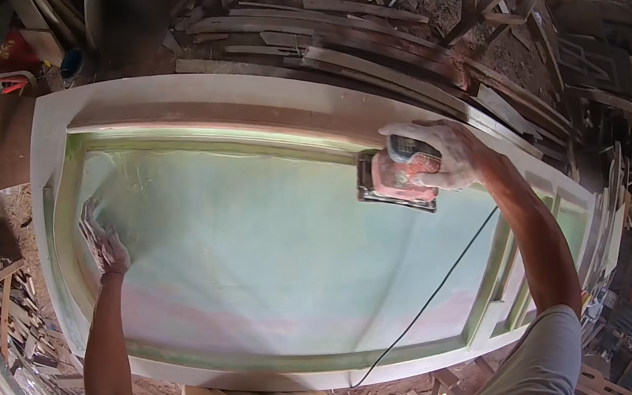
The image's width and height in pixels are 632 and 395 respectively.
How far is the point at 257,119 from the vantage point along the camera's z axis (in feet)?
1.440

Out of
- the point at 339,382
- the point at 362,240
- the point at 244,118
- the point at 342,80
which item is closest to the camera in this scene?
the point at 244,118

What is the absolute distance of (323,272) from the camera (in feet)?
1.730

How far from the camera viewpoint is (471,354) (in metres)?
0.668

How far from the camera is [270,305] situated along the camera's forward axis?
513 mm

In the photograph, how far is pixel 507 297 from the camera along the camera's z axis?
68.3 cm

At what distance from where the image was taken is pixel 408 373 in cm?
63.0

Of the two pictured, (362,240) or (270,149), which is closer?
(270,149)

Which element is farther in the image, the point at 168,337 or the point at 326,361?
the point at 326,361

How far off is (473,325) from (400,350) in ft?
0.911

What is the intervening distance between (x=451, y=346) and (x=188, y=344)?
79.1 centimetres

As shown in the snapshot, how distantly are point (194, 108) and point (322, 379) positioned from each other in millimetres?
713

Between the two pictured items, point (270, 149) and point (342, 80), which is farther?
point (342, 80)

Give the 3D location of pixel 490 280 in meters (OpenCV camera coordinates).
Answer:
(0.550, 0.244, 0.642)

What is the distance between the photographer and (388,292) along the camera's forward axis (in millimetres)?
565

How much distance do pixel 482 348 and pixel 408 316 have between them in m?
0.427

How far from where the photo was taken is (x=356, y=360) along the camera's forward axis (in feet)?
1.966

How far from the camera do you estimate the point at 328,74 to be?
1.102m

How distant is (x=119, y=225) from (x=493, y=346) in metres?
1.204

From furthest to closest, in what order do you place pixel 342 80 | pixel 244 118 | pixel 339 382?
pixel 342 80
pixel 339 382
pixel 244 118

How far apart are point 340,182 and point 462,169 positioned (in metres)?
0.238

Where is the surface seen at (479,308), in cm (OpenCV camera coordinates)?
(53.2, 34.2, 65.0)

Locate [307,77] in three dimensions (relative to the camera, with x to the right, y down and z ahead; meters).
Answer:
(-0.037, -0.556, 1.105)
